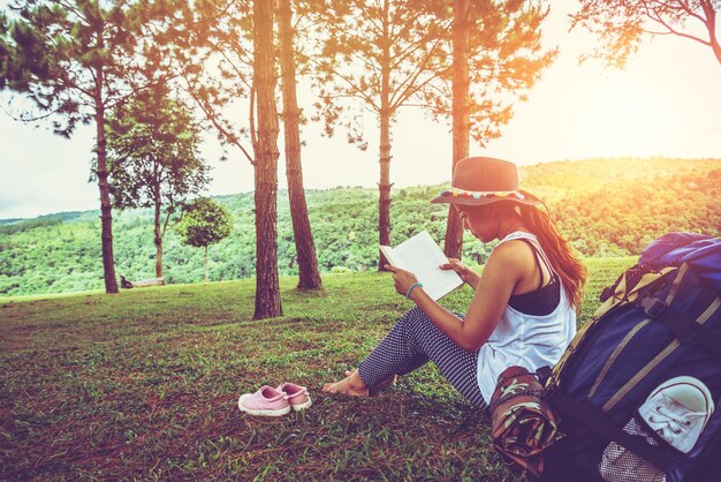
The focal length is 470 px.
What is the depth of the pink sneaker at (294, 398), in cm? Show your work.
Edges: (286, 382), (306, 409)
Physical span across the view ~ 19.4 cm
Span in the image = sqrt((306 - 286)**2 + (409 - 382)**2) = 34 px
Distance from the camera = focal length * physical span / span in the image = 470 * 19.4 / 34 = 268.2 cm
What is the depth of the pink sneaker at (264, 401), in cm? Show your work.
Edges: (237, 403), (290, 405)
Physical span across the view ~ 29.8 cm
Span in the image = sqrt((290 - 237)**2 + (405 - 403)**2) = 53 px
Distance from the camera = focal length * physical span / span in the image = 470 * 29.8 / 53 = 264.3 cm
